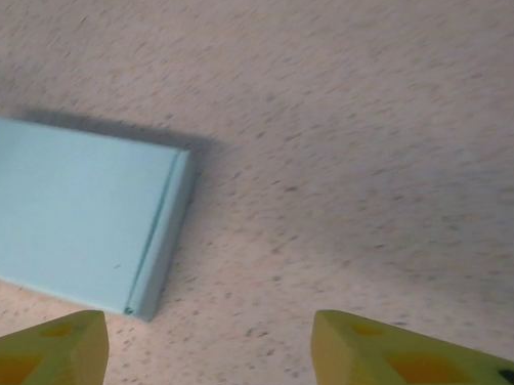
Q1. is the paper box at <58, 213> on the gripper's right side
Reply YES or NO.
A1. NO

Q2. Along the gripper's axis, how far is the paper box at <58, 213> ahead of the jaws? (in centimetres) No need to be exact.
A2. 14

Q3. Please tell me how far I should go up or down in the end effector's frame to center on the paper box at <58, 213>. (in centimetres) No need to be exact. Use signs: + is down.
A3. 5

